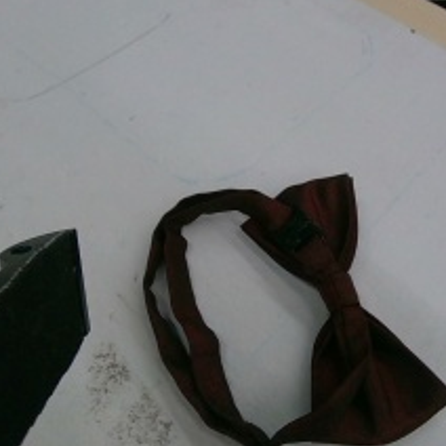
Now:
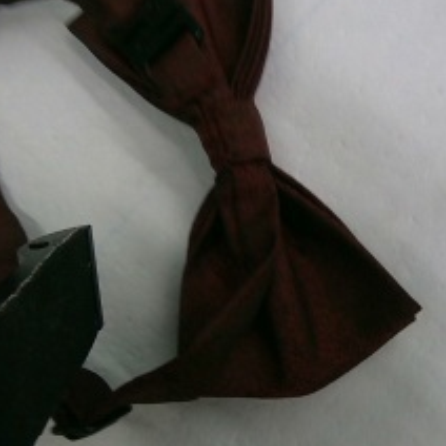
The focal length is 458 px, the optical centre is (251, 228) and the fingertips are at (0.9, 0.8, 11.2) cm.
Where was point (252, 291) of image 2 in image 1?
[355, 378]
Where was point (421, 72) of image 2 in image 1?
[440, 260]
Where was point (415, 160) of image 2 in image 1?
[440, 311]
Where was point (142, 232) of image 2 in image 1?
[281, 344]
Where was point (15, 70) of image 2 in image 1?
[207, 247]
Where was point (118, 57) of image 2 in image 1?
[275, 246]
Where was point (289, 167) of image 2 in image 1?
[370, 310]
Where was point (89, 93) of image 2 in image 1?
[250, 263]
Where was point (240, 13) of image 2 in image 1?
[341, 226]
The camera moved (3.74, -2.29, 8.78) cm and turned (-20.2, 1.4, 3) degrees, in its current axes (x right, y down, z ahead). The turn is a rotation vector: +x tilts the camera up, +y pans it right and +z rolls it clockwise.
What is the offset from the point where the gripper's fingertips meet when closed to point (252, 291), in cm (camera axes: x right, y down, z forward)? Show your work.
Same point in image 1: (355, 378)
Lens distortion: small
Corrected for the turn = (355, 378) rotated by (20.2, -1.4, -3) degrees = (342, 206)
Shift in x = 342 - 252 = 90 px
Pixels from centre = 342 - 251 = 91 px
Depth = (focal length · move right - pixels from centre · move ahead) / shift = (458 · 3.74 - 91 · 8.78) / 90 = (1712.92 - 798.98) / 90 = 913.94 / 90 = 10.2 cm
Right of the camera = (x - centre x) · depth / focal length = (252 - 251) · 10.2 / 458 = 0.0 cm
Down from the camera = (y - centre y) · depth / focal length = (291 - 228) · 10.2 / 458 = 1.4 cm
From the fingertips = (right, down, depth) - fingertips = (0.0, 1.4, 10.2) - (0.9, 0.8, 11.2) = (-0.9, 0.6, -1.0) cm
Would closing now pinch that exact spot? yes
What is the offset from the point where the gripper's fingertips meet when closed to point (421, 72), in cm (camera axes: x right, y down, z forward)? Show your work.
Same point in image 1: (440, 260)
Lens distortion: small, but the shift is too small to rely on once the turn is undone
Estimated depth ≈ 12.9 cm
Right of the camera = (x - centre x) · depth / focal length = (421 - 251) · 12.9 / 458 = 4.8 cm
Down from the camera = (y - centre y) · depth / focal length = (72 - 228) · 12.9 / 458 = -4.4 cm
From the fingertips = (right, down, depth) - fingertips = (4.8, -4.4, 12.9) - (0.9, 0.8, 11.2) = (3.9, -5.2, 1.7) cm
Would closing now pinch that exact spot? no
